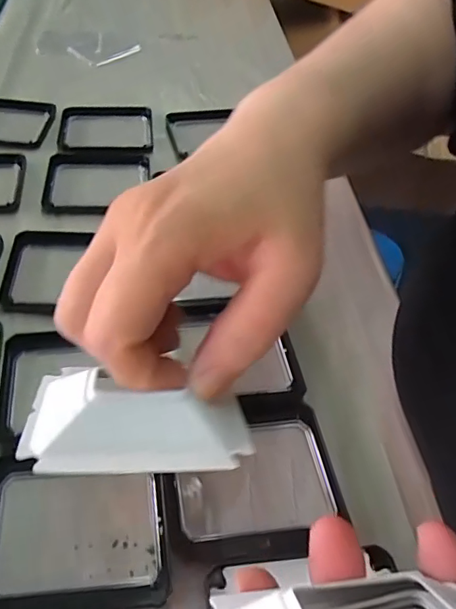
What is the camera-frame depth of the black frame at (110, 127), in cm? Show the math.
Edges: (60, 128), (152, 130)
Physical size across the view ≈ 8.0 cm
Size in pixels = sqrt((152 - 60)^2 + (130 - 128)^2) = 92 px
Focal length ≈ 480 px
Depth = focal length * physical size / size in pixels = 480 * 8.0 / 92 = 41.7 cm
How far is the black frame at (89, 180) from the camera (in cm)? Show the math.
Edges: (46, 176), (148, 179)
Physical size across the view ≈ 8.0 cm
Size in pixels = sqrt((148 - 46)^2 + (179 - 176)^2) = 102 px
Depth = focal length * physical size / size in pixels = 480 * 8.0 / 102 = 37.6 cm
